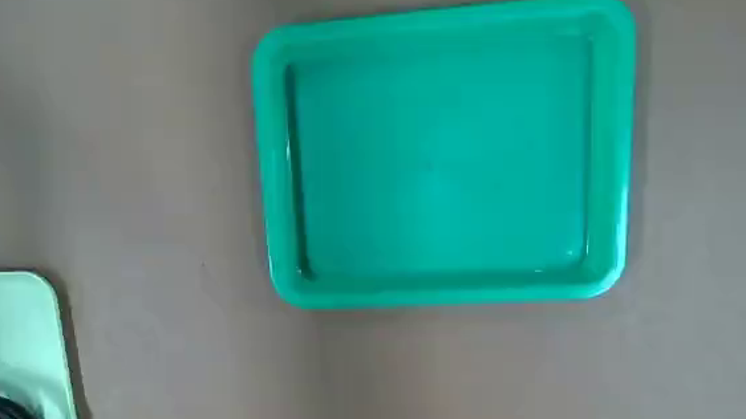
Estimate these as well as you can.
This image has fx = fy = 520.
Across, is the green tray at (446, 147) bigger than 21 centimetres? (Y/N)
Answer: Y
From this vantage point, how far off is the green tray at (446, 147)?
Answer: Around 19 inches.
